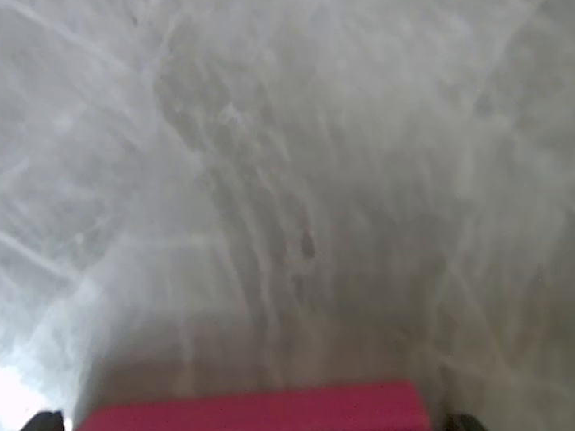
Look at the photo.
The spot at (171, 335) lies at roughly 10.4 cm from the camera.
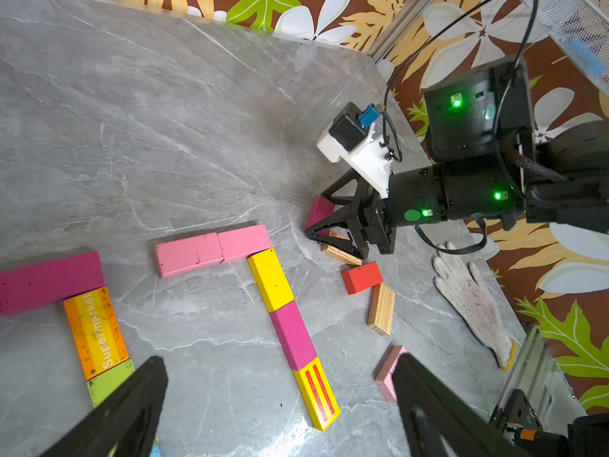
The spot at (78, 49) lies at roughly 25.8 cm from the camera.
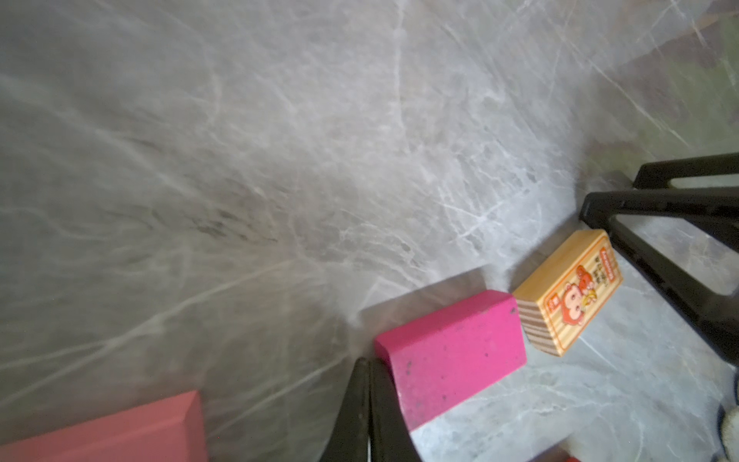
The spot at (565, 140) lies at roughly 14.8 cm from the camera.
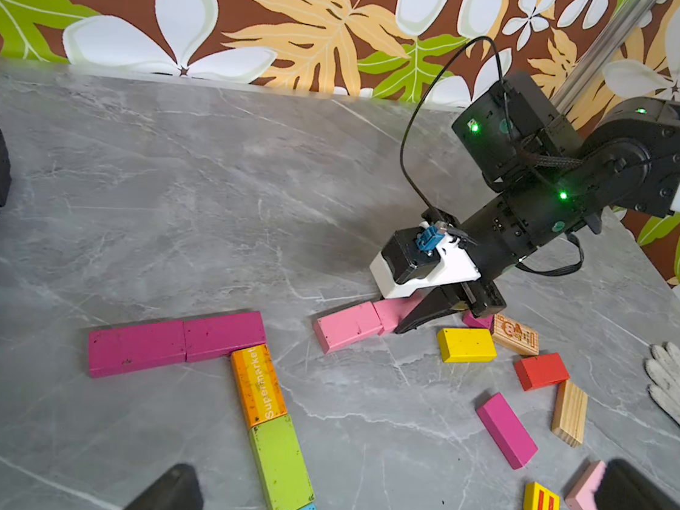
The spot at (177, 54) lies at roughly 53.2 cm from the camera.
